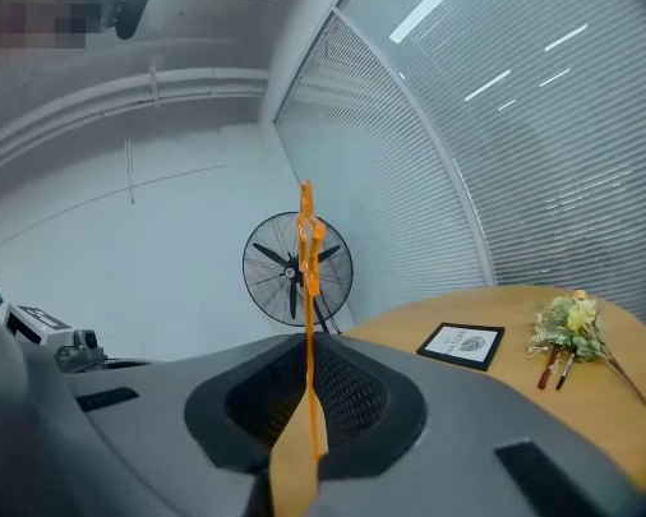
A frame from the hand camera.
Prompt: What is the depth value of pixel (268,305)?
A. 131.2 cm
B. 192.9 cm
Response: A

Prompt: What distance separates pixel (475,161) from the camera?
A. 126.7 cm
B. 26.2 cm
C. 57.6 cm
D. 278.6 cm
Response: C

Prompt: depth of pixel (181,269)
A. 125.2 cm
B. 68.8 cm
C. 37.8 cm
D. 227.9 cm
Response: A

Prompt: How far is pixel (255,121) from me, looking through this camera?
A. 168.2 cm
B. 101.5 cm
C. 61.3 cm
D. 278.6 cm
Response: A

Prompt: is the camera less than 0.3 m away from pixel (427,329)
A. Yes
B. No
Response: B

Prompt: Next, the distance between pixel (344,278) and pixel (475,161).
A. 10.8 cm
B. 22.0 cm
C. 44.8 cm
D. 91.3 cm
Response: D

